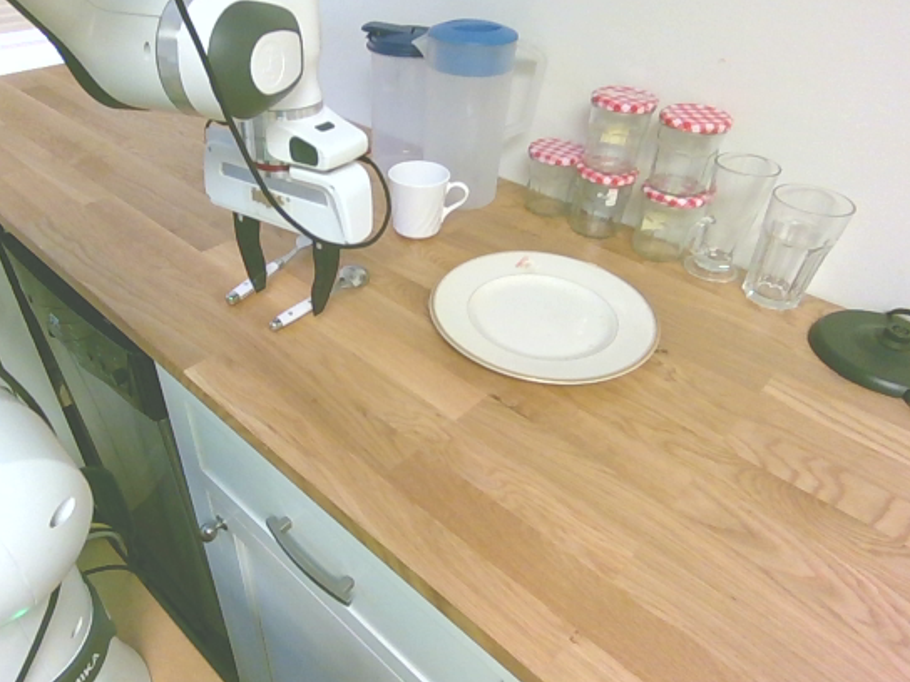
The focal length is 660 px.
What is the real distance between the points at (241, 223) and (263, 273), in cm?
6.4
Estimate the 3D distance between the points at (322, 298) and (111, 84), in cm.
28.4
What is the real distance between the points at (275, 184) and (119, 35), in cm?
19.7
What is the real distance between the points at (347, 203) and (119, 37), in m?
0.222
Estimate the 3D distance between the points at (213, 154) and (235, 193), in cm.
4.4
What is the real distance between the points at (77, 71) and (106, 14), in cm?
5.2
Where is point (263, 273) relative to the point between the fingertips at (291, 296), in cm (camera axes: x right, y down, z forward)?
-3.3, -2.7, 0.7
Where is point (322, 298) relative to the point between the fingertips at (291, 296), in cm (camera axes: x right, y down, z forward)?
3.8, 0.5, -3.9
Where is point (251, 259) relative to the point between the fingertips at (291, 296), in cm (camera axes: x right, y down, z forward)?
-4.4, -4.0, -0.9
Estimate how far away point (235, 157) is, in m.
0.664
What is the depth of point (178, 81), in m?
0.492
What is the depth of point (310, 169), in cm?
60.2
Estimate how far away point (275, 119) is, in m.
0.587
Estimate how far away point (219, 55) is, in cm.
47.2
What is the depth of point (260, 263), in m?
0.741
